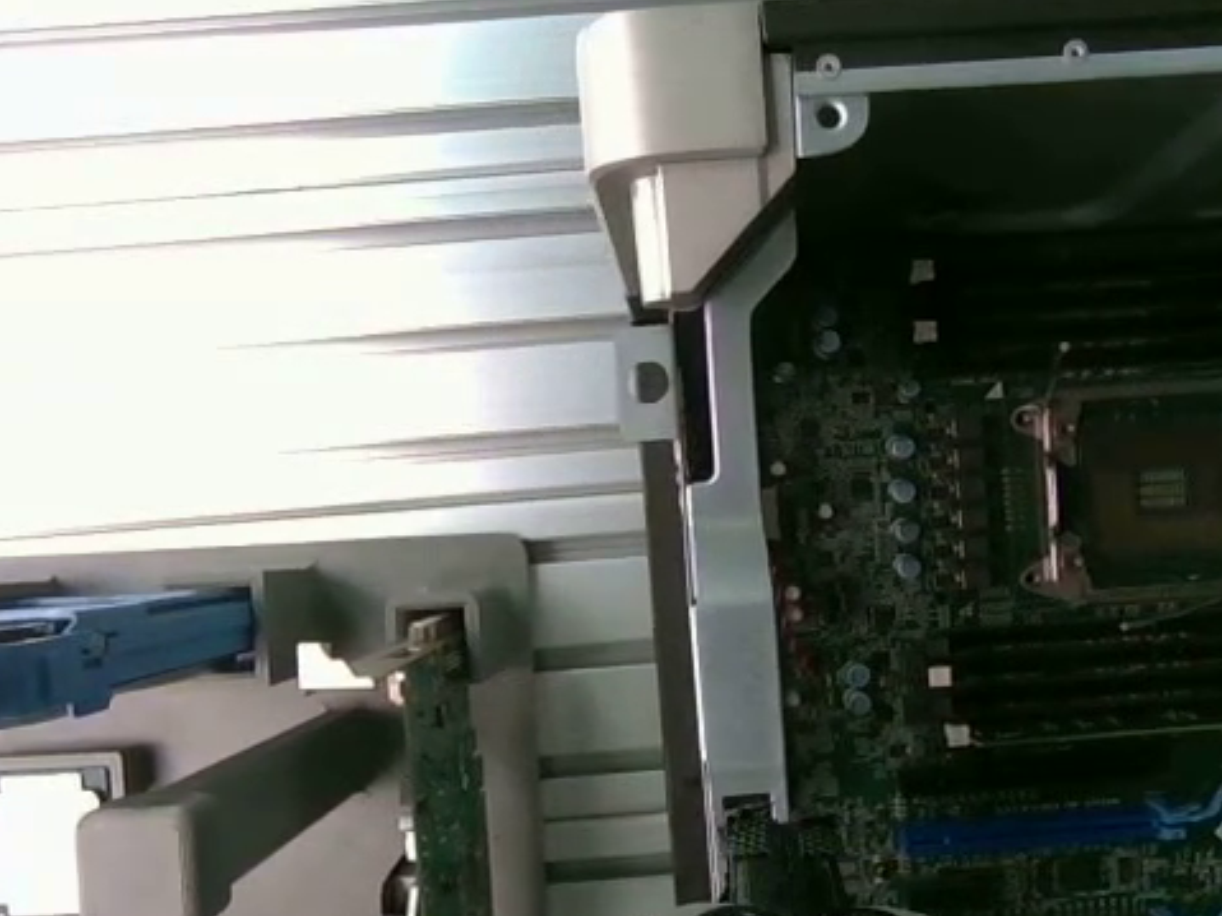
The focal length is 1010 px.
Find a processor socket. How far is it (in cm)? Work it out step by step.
Pixel: (1154, 470)
Opposite edges: (1145, 384), (1157, 595)
Apparent span = √((1157 − 1145)² + (595 − 384)²) = 211 px
Actual span ≈ 7.4 cm
Distance from the camera = focal length × actual span ÷ apparent span = 1010 × 7.4 ÷ 211 = 35.4 cm
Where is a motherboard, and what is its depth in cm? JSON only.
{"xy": [1154, 534], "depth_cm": 35.1}
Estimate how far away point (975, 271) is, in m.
0.343
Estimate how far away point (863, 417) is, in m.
0.350
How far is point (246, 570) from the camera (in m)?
0.364
